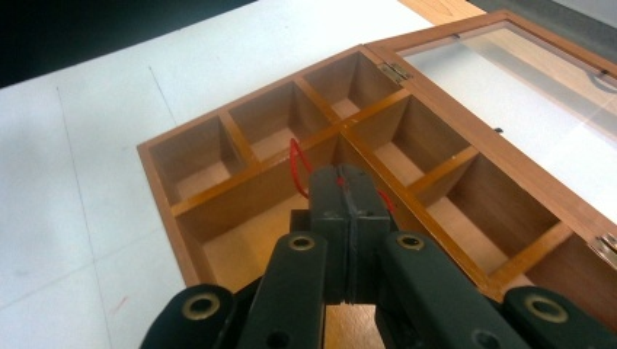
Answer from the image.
Q1. Is the camera more than 9 centimetres away from the box @ x=163, y=191?
A1. Yes

Q2. So how far away from us is the point at x=83, y=149 in this picture?
A2. About 28.3 centimetres

Q3. Between the point at x=93, y=282 and the point at x=303, y=236, which is further from where the shot was taken?
A3. The point at x=93, y=282

Q4. Could you estimate how far the point at x=556, y=208 is from the camera?
A4. About 17.3 centimetres

